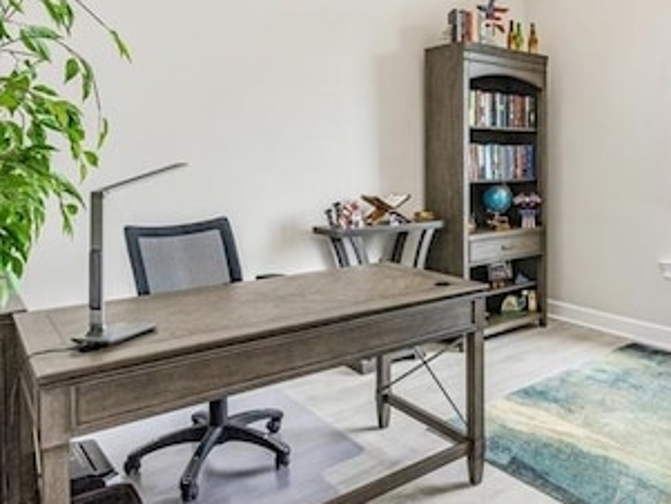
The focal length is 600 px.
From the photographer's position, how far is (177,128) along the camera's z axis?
3.33 m

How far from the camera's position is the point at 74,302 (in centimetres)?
325

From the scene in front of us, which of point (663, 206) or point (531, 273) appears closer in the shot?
point (663, 206)

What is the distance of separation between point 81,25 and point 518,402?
284 centimetres

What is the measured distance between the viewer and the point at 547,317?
4379mm

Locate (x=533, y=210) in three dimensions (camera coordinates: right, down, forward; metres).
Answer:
(1.49, -0.31, 4.29)

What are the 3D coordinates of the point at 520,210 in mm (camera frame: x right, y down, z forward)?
(1390, -306, 4301)

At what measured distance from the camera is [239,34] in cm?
341

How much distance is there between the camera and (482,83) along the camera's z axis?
4.39m

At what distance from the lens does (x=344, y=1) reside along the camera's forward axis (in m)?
3.69

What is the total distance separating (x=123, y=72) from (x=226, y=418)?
1742 millimetres

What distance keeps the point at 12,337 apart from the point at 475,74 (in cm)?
293

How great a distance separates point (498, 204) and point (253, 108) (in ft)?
5.89

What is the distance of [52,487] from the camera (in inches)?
65.6

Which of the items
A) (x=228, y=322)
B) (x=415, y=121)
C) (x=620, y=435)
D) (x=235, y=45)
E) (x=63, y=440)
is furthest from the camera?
(x=415, y=121)

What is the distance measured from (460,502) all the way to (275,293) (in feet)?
3.38

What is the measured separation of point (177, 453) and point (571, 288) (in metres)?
2.83

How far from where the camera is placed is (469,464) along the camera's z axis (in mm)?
2403

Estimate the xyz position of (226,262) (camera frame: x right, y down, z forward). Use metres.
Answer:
(-0.46, 0.03, 2.92)

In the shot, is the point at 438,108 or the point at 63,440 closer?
the point at 63,440

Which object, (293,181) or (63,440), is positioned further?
(293,181)

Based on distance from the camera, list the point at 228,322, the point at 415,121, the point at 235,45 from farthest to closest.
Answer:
the point at 415,121 > the point at 235,45 > the point at 228,322

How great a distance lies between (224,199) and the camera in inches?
138
